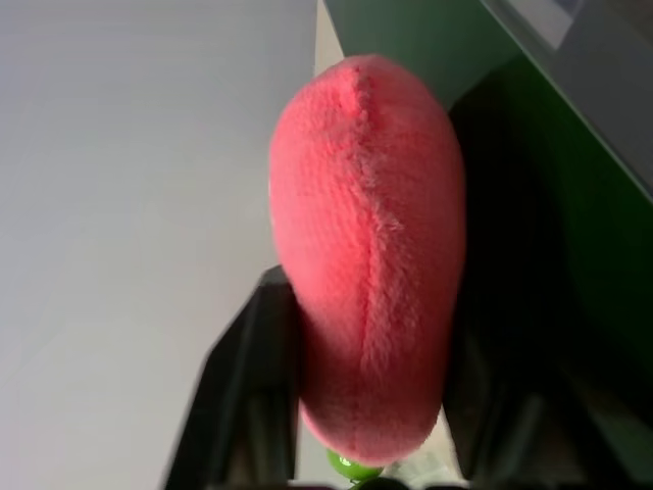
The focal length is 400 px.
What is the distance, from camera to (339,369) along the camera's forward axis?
6.8 cm

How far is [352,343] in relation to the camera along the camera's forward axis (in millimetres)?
66

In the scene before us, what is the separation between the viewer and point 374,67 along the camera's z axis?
0.07 metres

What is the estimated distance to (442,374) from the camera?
7.1 cm

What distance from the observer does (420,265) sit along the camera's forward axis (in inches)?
2.49

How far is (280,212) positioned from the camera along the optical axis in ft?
0.24

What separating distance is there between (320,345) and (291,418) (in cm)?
1.2

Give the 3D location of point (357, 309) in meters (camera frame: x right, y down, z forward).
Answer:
(0.005, 0.010, 0.064)

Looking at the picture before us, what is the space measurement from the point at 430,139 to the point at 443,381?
43 millimetres

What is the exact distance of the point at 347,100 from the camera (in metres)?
0.07

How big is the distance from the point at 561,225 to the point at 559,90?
0.079 ft

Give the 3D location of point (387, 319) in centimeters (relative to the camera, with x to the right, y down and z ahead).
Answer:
(1.0, 1.1, 6.4)

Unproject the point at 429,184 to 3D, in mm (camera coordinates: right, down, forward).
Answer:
(17, -10, 66)

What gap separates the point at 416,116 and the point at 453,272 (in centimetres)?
2.8

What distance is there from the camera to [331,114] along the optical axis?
0.227 ft

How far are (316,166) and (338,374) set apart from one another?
1.37 inches

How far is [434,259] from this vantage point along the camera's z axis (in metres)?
0.07
